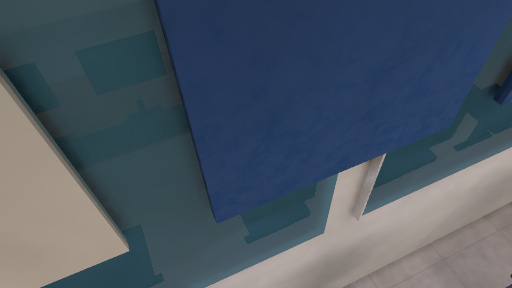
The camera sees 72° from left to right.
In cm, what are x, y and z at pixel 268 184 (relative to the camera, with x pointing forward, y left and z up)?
(103.7, -3.7, -11.9)

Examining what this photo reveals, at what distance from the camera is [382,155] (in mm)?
1274

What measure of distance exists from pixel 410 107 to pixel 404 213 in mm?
1170

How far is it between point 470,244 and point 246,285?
2.13 meters

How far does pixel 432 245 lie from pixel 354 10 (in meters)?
2.77

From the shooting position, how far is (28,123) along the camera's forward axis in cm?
58.0

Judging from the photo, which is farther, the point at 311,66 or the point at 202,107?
the point at 311,66

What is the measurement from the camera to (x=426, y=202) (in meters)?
2.07

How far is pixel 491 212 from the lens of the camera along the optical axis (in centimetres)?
307.8

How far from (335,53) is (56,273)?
87.5cm

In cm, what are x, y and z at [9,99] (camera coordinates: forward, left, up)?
(53.9, 37.5, 6.8)

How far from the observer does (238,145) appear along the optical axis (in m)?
0.85

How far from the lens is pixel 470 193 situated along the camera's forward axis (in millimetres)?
2345

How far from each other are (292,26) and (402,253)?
8.506ft

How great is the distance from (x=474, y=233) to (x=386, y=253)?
38.70 inches

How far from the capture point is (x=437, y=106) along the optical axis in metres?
1.13

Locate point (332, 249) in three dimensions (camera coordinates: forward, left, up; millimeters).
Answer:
(1955, -422, -582)

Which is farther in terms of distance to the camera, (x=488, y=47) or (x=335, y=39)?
(x=488, y=47)

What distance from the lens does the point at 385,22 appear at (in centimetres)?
76.3

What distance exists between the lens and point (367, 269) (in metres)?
2.65

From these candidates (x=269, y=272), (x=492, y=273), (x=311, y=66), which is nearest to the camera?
(x=311, y=66)

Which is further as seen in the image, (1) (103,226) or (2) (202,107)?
(1) (103,226)

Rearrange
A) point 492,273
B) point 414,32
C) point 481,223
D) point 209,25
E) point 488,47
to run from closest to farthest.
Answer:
point 209,25, point 414,32, point 488,47, point 492,273, point 481,223
